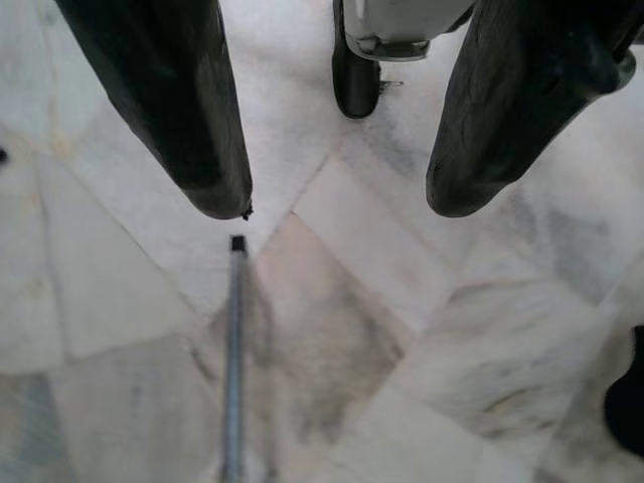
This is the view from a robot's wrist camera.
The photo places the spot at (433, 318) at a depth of 67.6 cm.
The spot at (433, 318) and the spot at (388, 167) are 26.2 cm apart.
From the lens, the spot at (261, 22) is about 58.9 cm away.
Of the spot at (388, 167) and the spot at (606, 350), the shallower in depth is the spot at (388, 167).
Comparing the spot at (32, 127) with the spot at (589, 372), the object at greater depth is the spot at (589, 372).
